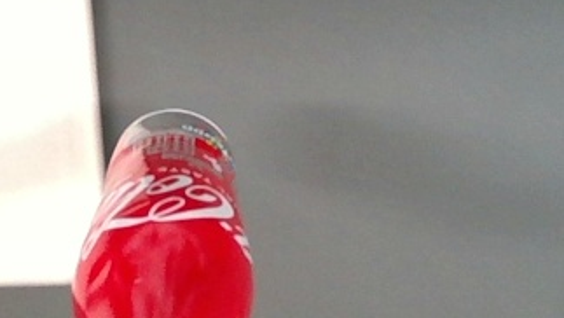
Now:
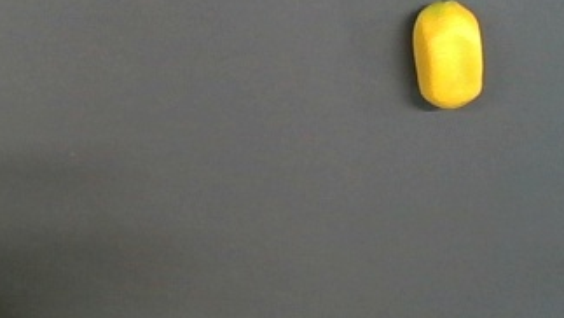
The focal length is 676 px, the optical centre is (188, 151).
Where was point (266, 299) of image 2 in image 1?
out of view
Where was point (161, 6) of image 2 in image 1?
[365, 311]
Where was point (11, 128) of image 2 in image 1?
out of view
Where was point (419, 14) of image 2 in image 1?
out of view
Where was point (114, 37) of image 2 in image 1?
out of view
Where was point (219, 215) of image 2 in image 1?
out of view
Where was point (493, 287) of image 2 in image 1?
out of view
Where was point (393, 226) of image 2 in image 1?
out of view
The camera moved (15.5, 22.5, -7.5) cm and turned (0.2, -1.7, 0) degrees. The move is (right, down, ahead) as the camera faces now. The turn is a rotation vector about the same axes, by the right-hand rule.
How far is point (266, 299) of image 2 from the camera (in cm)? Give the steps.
Same point in image 1: out of view, so can't triangulate
Estimated depth: about 59.9 cm
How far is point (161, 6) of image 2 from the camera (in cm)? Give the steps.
Same point in image 1: (365, 311)
Lens distortion: small
With the camera's turn undone = (365, 311) rotated by (-0.2, 1.7, 0) degrees = (387, 315)
Parallax in y = 315 - 6 = 309 px
Pixels from centre = 315 - 151 = 164 px
Depth = (focal length * move down - pixels from centre * move ahead) / parallax = (676 * 22.5 - 164 * (-7.5)) / 309 = (15210 - (-1230)) / 309 = 16440 / 309 = 53.2 cm
